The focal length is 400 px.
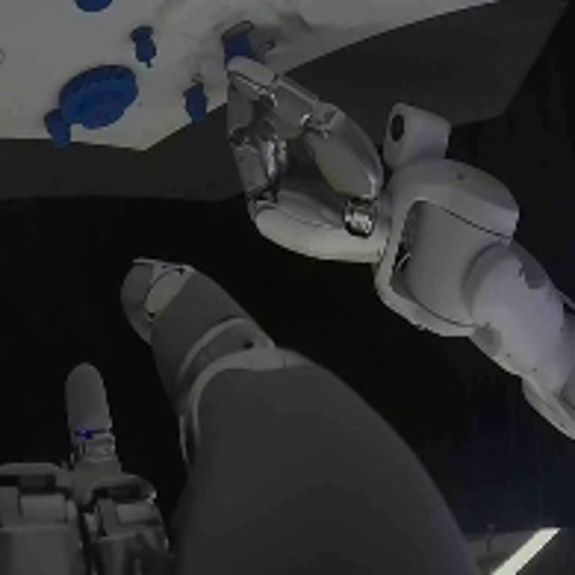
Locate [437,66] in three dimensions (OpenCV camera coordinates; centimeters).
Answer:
(17.6, -20.7, 44.2)

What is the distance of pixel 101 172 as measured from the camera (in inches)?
19.02

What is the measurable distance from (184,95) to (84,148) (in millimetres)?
128

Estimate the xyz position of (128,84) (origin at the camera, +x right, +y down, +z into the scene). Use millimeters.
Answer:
(-110, -128, 277)

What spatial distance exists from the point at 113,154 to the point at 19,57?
24.2cm

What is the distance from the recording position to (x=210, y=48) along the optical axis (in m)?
0.29

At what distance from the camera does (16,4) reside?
0.533 ft

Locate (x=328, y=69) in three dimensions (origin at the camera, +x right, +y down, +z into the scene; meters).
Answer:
(0.047, -0.177, 0.399)

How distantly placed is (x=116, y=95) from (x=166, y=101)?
0.268 feet

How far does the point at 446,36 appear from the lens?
1.217 feet

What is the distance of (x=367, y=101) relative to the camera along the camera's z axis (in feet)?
1.71

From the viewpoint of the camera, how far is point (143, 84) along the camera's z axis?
0.31m

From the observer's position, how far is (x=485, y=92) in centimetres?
54.7

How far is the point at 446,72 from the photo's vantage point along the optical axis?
46.0cm

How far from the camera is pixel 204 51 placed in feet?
0.96
